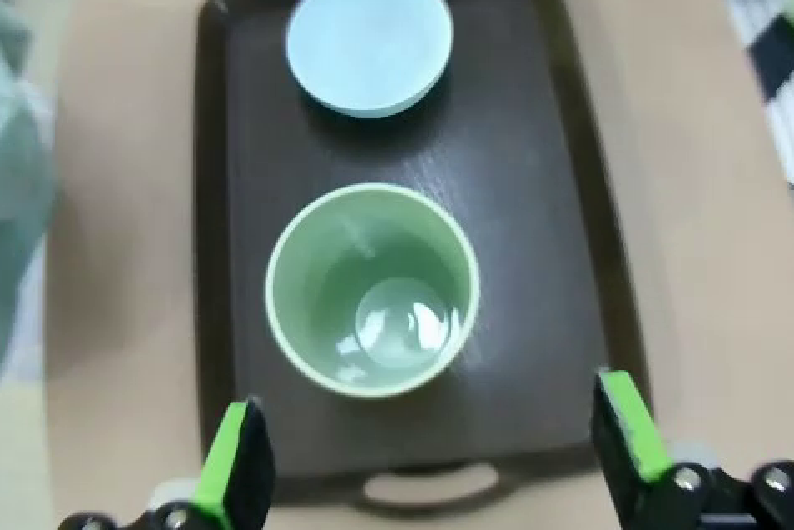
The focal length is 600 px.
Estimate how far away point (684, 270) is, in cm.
39.0
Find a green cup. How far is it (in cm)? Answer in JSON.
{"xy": [400, 317], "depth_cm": 38.9}
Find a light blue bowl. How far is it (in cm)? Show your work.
Location: (372, 34)
Edge pixels: (287, 42), (451, 42)
Size in pixels = 451 - 287 = 164 px
Physical size ≈ 11.3 cm
Distance = focal length * physical size / size in pixels = 600 * 11.3 / 164 = 41.3 cm
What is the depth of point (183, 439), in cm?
38.2
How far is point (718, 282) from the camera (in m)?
0.384
